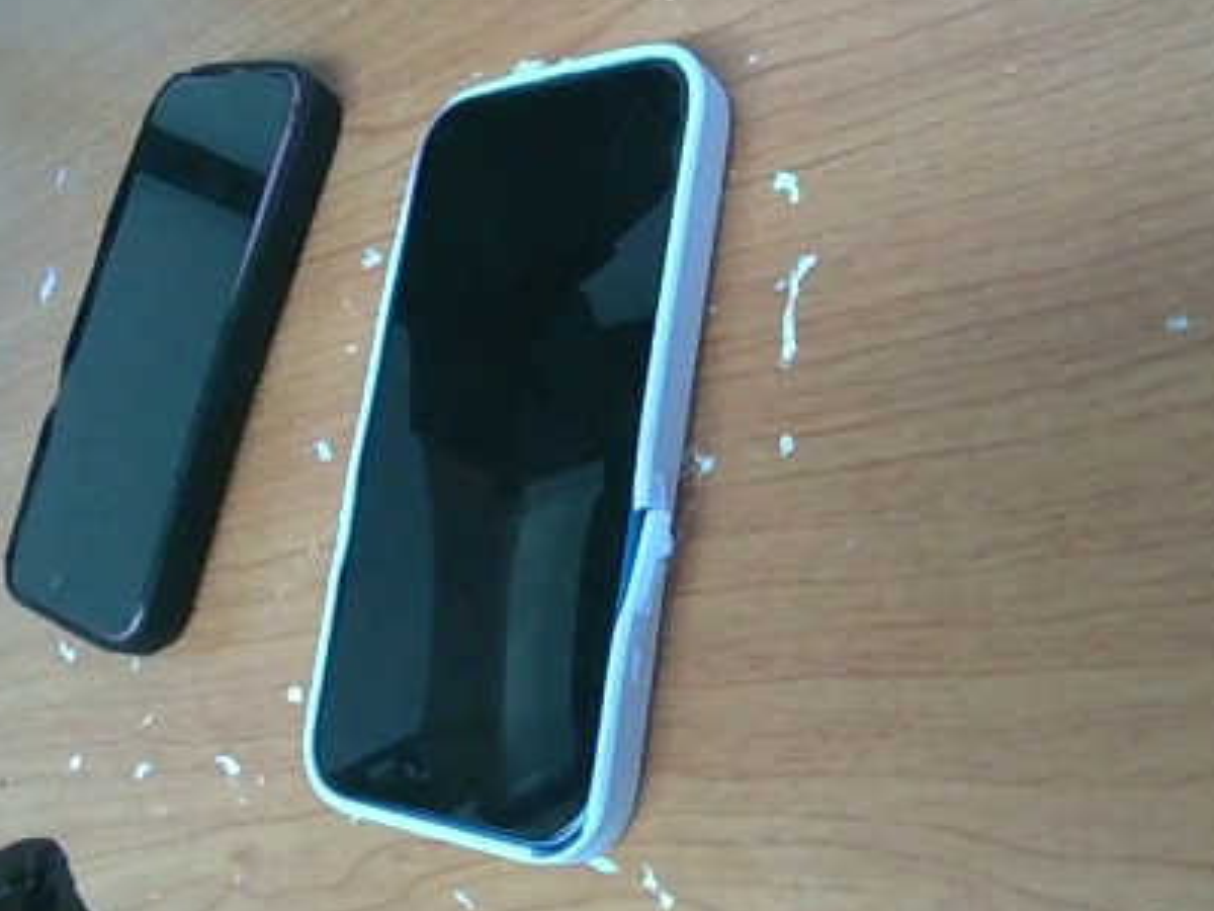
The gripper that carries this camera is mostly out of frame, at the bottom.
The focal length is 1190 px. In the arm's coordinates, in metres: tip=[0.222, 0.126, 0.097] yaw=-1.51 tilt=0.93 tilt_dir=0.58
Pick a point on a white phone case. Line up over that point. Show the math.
White phone case: pixel (708, 116)
Going straight down, the gripper lands at: (1029, 881)
Gap right in the picture ~ -0.042 m
Gap up in the picture ~ 0.132 m
Picture right, in the arm's axes = (cos(yaw), sin(yaw)) = (cos(-1.51), sin(-1.51)) = (0.061, -0.998)
Picture up, in the arm's axes = (-sin(yaw), cos(yaw)) = (0.998, 0.061)
Move = gap right * picture right + gap up * picture up = -0.042 * (0.061, -0.998) + 0.132 * (0.998, 0.061) = (0.129, 0.050) m
Target = tip + move = (0.222, 0.126) + (0.129, 0.050) = (0.351, 0.176) m
Length of the move = sqrt(0.129**2 + 0.050**2) = 0.138 m
Already lined up (within 0.02 m)? 0.138 >= 0.02, so no
